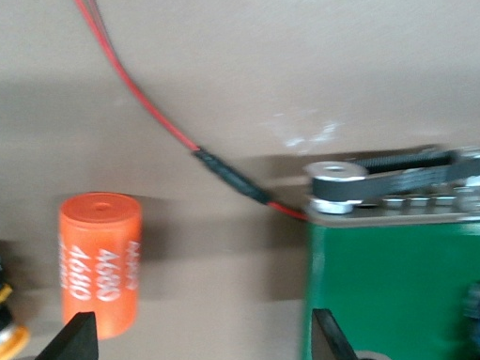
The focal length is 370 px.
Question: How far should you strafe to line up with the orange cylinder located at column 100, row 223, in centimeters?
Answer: Left: 6.2 centimeters

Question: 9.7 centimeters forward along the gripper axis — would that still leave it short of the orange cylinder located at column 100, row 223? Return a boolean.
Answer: False

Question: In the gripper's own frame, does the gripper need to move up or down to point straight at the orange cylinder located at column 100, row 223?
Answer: Up

